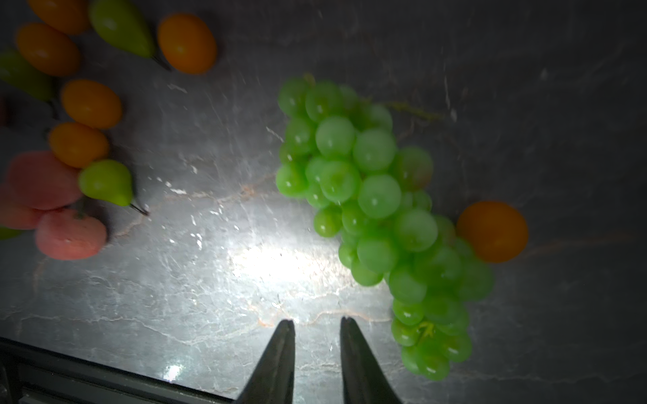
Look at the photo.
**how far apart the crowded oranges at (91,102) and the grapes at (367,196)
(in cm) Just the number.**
20.0

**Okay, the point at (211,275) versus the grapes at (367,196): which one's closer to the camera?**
grapes at (367,196)

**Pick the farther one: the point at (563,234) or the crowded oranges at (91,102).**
crowded oranges at (91,102)

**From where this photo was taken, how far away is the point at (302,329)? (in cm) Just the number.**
18.0

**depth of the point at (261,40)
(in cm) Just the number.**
15.5

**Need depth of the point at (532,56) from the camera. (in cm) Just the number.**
12.6

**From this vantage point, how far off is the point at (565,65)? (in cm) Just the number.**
12.4

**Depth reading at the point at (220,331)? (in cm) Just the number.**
19.6

